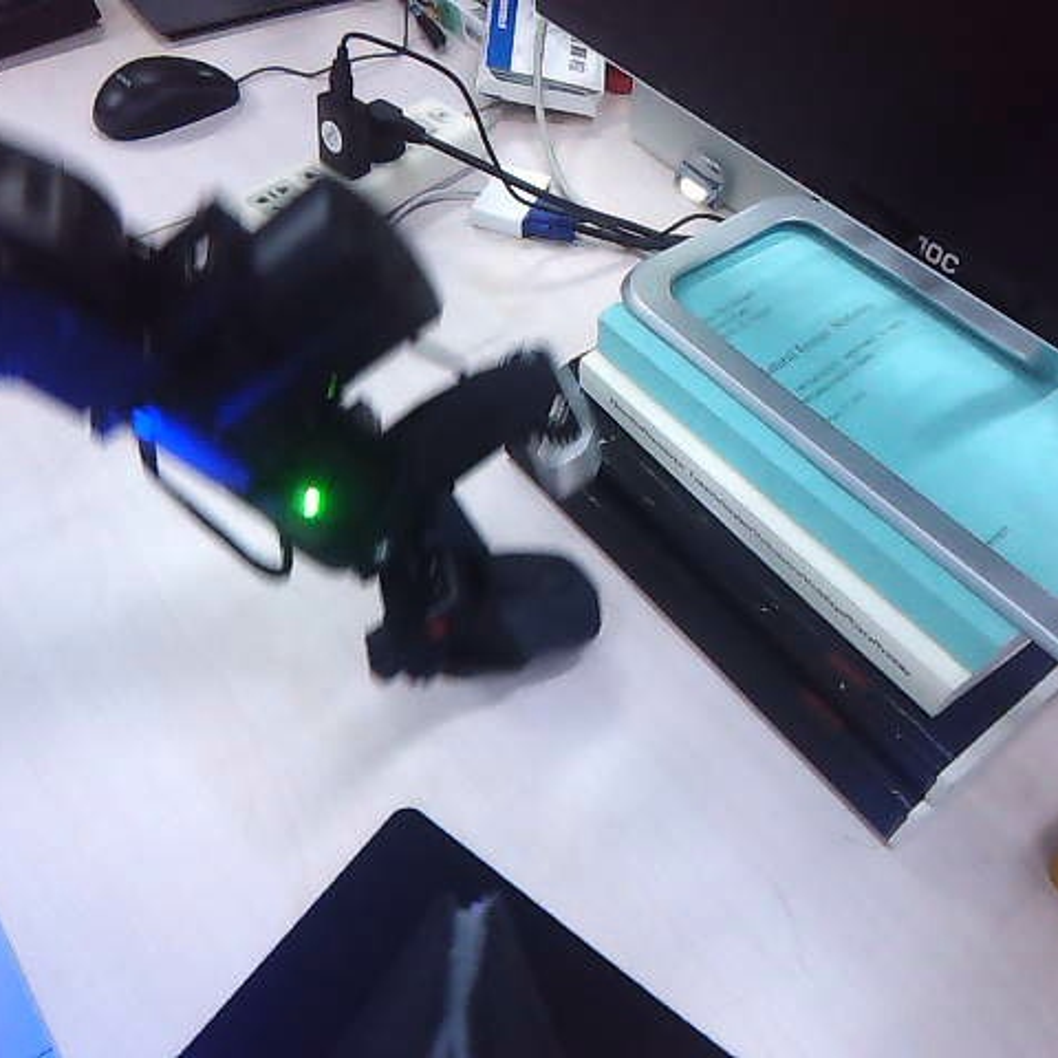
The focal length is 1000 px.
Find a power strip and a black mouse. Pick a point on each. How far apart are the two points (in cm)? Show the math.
Power strip: pixel (424, 166), depth ≈ 71.4 cm
Black mouse: pixel (159, 93), depth ≈ 75.3 cm
Gap in the image plane ≈ 21.4 cm
Depth gap = 75.3 - 71.4 = 3.9 cm
Total distance = sqrt(gap in the image plane^2 + depth gap^2) = sqrt(21.4^2 + 3.9^2) = 21.8 cm
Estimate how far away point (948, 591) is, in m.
0.424
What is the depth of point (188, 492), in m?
0.559
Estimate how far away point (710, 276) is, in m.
0.537
